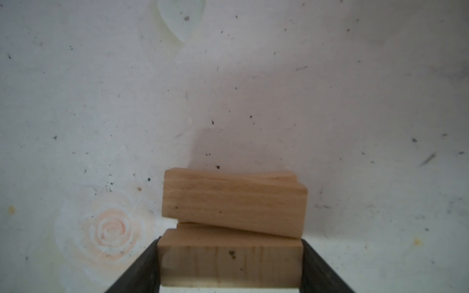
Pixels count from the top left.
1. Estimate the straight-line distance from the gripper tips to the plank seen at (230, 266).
1.2 cm
